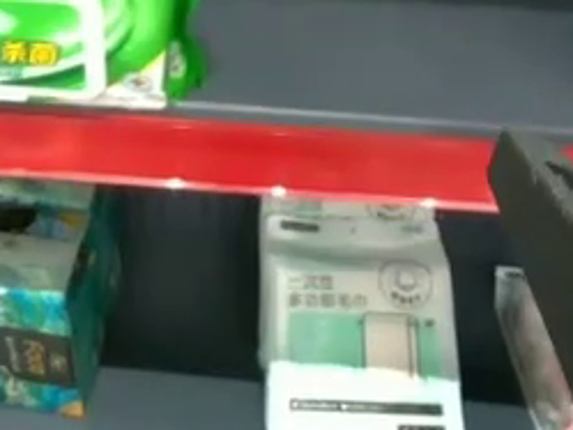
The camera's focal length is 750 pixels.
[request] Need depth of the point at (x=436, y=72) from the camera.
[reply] Around 462 mm.
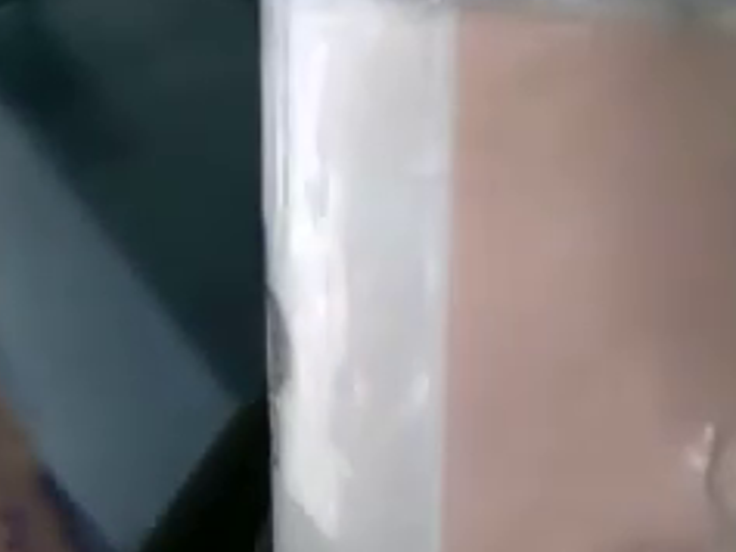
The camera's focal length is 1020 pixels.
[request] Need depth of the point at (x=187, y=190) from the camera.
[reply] Around 567 mm.
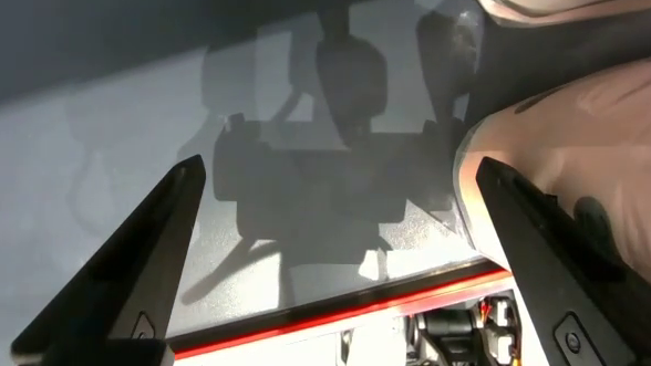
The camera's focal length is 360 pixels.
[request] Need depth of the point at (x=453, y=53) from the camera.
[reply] Around 177 mm.
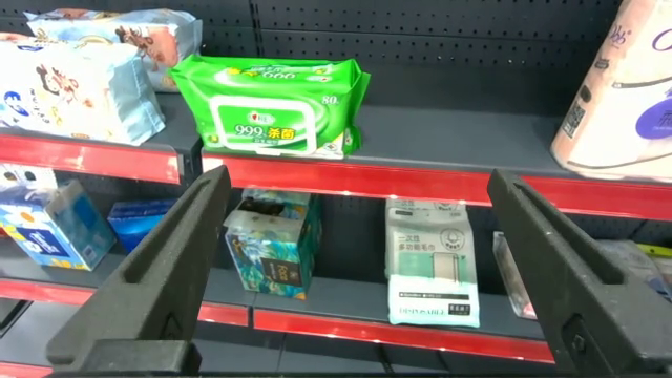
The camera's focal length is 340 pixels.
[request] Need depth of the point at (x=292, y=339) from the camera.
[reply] Around 948 mm.
